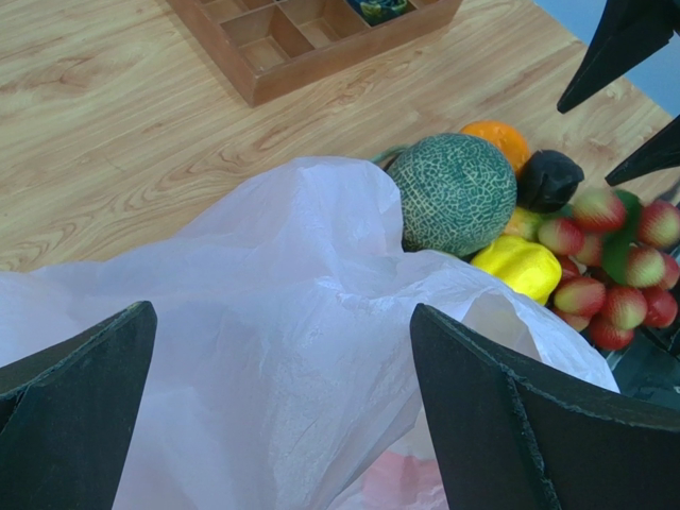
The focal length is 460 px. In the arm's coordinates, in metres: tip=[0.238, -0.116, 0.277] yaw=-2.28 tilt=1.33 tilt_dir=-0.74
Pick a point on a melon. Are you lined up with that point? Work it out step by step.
Melon: at (449, 172)
Spot straight below the gripper: (239, 416)
Error right in the image ≈ 0.159 m
Error up in the image ≈ 0.184 m
Image right, in the arm's axes = (cos(yaw), sin(yaw)) = (cos(-2.28), sin(-2.28)) = (-0.651, -0.759)
Image up, in the arm's axes = (-sin(yaw), cos(yaw)) = (0.759, -0.651)
Move = error right × image right + error up × image up = 0.159 × (-0.651, -0.759) + 0.184 × (0.759, -0.651) = (0.036, -0.240) m
Goal = tip + move = (0.238, -0.116) + (0.036, -0.240) = (0.274, -0.356) m
Length of the move = √(0.036² + (-0.240)²) = 0.243 m
Lined up (within 0.02 m)? 0.243 ≥ 0.02, so no
